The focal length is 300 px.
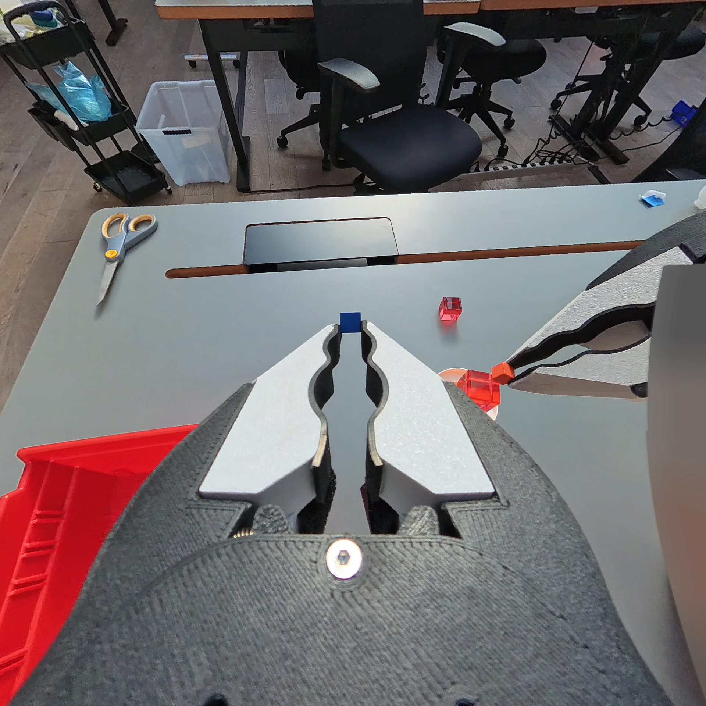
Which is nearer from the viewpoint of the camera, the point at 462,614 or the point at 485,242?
the point at 462,614

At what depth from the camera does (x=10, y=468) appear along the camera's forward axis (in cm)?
32.7

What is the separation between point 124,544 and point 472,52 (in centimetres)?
235.3

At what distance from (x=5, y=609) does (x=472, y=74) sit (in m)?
2.489

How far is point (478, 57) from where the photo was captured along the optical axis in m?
1.598

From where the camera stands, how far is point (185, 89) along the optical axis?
1.737 m

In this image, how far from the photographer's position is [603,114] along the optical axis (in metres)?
2.095

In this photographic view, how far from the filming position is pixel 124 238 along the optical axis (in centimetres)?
48.1

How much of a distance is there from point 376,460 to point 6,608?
33.4 centimetres

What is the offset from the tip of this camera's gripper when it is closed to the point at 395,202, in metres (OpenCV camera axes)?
(0.080, -0.269, 0.406)

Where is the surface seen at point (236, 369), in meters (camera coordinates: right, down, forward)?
(-0.154, 0.022, 0.391)

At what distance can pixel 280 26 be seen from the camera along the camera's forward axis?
1.178 meters

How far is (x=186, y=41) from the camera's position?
2806mm

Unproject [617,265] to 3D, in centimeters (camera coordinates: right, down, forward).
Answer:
(14.9, -4.9, 16.7)

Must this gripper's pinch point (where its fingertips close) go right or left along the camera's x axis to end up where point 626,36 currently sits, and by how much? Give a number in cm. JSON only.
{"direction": "right", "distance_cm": 139.0}

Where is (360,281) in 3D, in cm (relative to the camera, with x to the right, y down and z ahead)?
(1.1, -11.3, 46.7)

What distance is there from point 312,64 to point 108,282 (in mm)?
1698

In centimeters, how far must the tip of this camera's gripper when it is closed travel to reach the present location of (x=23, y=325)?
182.6

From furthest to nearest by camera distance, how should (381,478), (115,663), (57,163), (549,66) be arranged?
(549,66)
(57,163)
(381,478)
(115,663)

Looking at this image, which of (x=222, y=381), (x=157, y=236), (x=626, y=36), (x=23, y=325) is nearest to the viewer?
(x=222, y=381)

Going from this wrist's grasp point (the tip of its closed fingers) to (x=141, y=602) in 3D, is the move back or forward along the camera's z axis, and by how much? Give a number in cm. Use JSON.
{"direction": "back", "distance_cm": 10.7}

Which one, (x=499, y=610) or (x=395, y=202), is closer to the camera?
(x=499, y=610)

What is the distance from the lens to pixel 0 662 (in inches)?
8.09

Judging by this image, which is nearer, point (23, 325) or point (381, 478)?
point (381, 478)

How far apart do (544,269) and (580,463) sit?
306mm

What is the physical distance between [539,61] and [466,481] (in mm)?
2512

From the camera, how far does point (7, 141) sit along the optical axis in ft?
6.379
